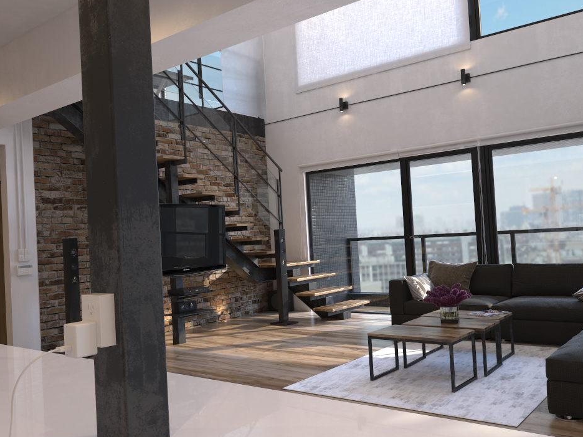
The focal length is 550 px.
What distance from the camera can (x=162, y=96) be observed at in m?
5.82

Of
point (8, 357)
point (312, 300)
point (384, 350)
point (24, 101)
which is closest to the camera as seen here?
point (8, 357)

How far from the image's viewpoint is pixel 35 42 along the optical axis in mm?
3910

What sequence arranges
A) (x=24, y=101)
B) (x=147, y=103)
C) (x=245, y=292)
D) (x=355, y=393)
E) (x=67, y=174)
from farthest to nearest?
(x=245, y=292) → (x=67, y=174) → (x=24, y=101) → (x=355, y=393) → (x=147, y=103)

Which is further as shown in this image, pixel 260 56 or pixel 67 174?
pixel 260 56

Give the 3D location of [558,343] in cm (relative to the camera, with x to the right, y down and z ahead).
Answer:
(241, 113, 497)

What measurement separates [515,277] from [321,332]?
2.16 metres

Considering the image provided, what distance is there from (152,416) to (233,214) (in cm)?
559

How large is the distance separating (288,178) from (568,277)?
13.6ft

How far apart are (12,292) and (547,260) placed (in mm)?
5638

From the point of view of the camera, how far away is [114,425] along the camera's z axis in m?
1.04

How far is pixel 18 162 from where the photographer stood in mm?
5553

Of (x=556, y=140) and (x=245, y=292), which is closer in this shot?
(x=556, y=140)

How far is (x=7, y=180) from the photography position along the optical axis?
5.46 m

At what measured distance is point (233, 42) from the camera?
3.16 meters

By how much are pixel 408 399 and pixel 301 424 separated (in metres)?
2.64

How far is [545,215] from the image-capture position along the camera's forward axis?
614 cm

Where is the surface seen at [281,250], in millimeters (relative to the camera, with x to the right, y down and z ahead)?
(-123, 408, 7018)

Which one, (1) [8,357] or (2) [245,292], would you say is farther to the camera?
(2) [245,292]

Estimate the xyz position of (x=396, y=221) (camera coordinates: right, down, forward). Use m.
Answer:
(1.38, 0.04, 7.26)

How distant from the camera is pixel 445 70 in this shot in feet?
22.2

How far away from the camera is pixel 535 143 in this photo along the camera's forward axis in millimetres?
6184

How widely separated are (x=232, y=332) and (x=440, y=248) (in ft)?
9.10
